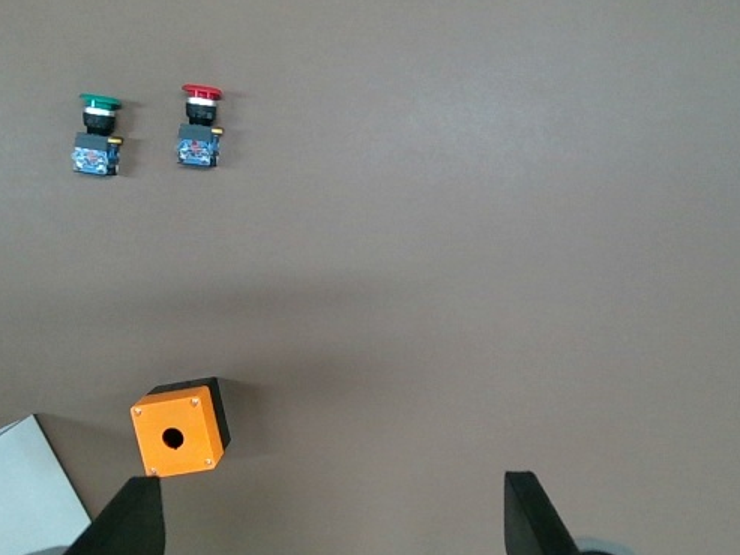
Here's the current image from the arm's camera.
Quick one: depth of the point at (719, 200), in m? It's 0.60 metres away.
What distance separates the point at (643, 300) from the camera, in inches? It's roughly 24 inches from the lens.
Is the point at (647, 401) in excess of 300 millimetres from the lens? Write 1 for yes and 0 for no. 1
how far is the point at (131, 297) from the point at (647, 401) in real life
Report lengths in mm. Just about 574 millimetres.
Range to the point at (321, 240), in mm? It's 614 millimetres away.
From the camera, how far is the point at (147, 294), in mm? Around 627 millimetres.
